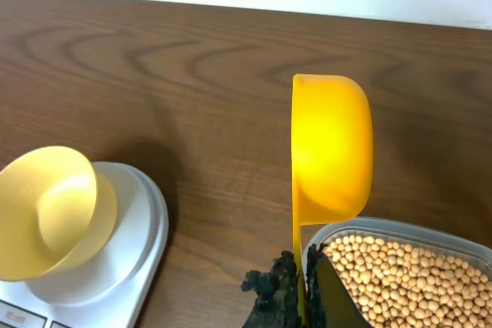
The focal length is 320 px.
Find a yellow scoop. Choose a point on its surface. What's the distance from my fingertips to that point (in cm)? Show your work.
Where the fingertips would meet: pixel (292, 285), depth ≈ 9.5 cm
Yellow scoop: pixel (49, 205), depth ≈ 32.1 cm
Forward = object depth − fingertip depth = 32.1 − 9.5 = 22.6 cm
Right of the fingertips ≈ -24.6 cm
Down from the fingertips ≈ 0.3 cm
Straight-line distance = √(forward² + right² + down²) = √(22.6² + (-24.6)² + 0.3²) = 33.4 cm
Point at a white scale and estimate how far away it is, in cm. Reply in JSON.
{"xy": [70, 309], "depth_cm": 30.1}
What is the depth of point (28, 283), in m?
0.304
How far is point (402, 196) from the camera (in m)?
0.327
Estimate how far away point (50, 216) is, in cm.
31.8
